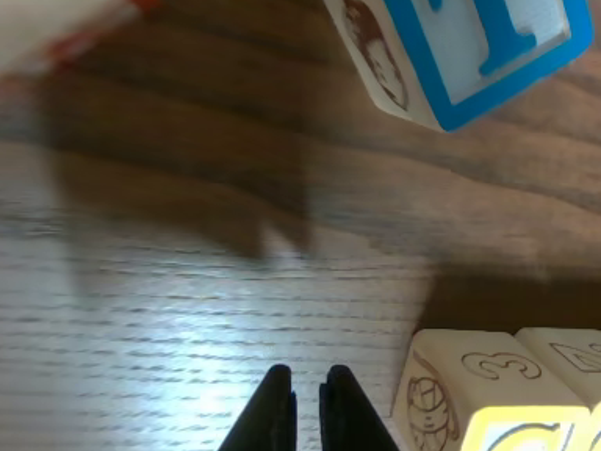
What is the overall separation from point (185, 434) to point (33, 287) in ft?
0.169

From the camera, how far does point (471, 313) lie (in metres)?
0.132

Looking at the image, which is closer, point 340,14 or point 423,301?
point 340,14

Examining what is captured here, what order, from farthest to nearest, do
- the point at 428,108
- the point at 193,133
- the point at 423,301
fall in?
the point at 423,301 > the point at 193,133 > the point at 428,108

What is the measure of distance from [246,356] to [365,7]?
82 mm

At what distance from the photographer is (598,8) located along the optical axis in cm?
11.2

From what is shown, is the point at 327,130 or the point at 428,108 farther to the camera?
the point at 327,130

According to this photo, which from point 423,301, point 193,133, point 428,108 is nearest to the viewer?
point 428,108

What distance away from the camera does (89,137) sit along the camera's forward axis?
0.323 ft

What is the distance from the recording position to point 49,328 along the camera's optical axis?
0.360 feet

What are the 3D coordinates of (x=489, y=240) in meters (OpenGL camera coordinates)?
(0.047, -0.004, -0.126)

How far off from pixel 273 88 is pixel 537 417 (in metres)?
0.088

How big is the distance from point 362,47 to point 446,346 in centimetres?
7.4

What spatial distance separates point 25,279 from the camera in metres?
0.105

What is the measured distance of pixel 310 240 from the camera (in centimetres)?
11.6

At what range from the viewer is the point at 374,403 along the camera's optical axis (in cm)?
13.6

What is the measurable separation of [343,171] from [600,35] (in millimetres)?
67

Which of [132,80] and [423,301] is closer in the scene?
[132,80]

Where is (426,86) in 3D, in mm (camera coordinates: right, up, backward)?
(19, 21, -78)

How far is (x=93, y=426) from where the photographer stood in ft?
0.394

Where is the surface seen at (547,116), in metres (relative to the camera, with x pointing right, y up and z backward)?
(0.058, 0.025, -0.118)

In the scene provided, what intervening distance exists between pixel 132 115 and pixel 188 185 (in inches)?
0.70

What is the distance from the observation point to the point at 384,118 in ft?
0.360
